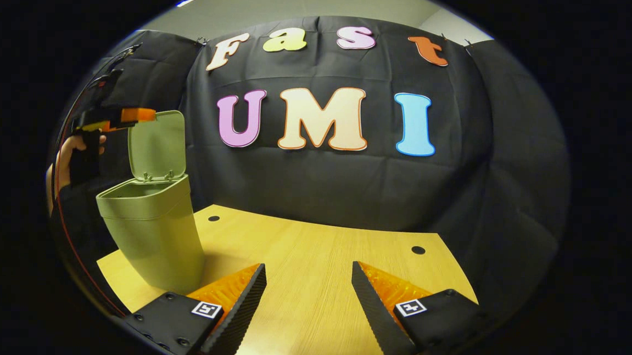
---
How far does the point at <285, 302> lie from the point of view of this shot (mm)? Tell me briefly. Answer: I'd estimate 292 millimetres.
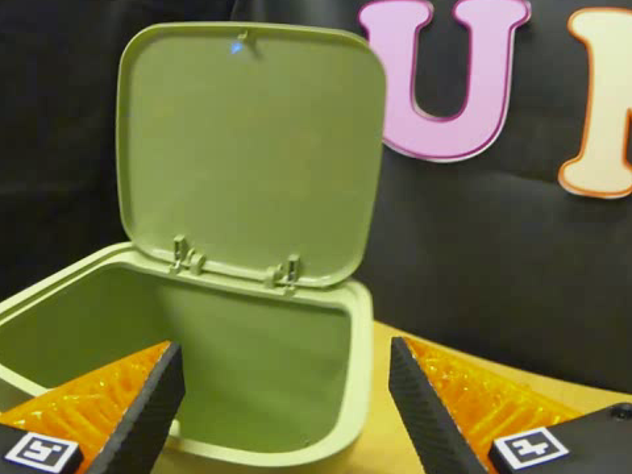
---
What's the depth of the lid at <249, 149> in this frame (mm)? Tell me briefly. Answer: Its depth is about 288 millimetres.
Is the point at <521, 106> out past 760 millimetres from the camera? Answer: Nope
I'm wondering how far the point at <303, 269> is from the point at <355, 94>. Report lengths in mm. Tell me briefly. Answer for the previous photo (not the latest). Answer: Around 694 millimetres.
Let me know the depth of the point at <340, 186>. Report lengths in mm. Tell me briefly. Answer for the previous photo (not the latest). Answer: Approximately 682 millimetres.
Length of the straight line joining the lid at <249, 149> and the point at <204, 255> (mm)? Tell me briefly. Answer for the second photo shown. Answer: Roughly 103 millimetres in a straight line.
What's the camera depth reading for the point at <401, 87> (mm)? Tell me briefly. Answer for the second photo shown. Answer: The camera is 668 millimetres from the point at <401, 87>.
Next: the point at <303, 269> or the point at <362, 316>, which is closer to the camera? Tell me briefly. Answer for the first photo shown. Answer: The point at <362, 316> is closer to the camera.
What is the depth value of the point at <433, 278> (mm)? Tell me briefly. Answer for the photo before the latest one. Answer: About 348 millimetres.
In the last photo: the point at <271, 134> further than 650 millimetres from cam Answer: Nope
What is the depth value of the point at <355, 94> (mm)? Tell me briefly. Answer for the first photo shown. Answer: About 617 millimetres.
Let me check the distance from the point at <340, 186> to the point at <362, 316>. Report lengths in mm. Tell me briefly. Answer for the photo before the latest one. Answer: Around 512 millimetres, point to point.
